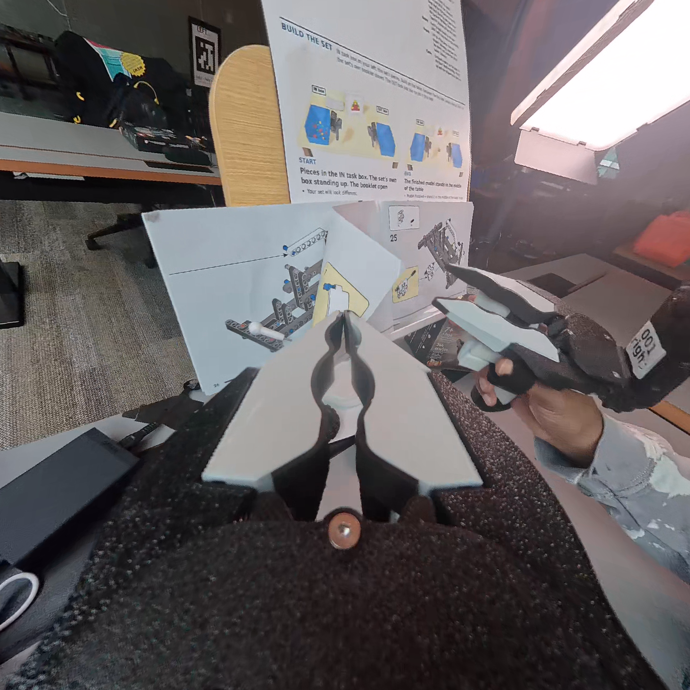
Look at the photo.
Operator: Find the depth of the black case near [56, 485]. Tell me briefly.
Robot: Approximately 25.9 cm.
Operator: Where along the depth axis is the Lego instruction booklet near [224, 284], counting from the camera? Tell me briefly.
Robot: 20.3 cm or so.
Operator: what is distance of the Lego box near [433, 343] to the camera
Tell me briefly.
Robot: 51.1 cm or so.
Operator: Are the camera and the wooden board near [250, 130] more than 47 cm apart? Write 1 for yes and 0 for no.
Robot: 0
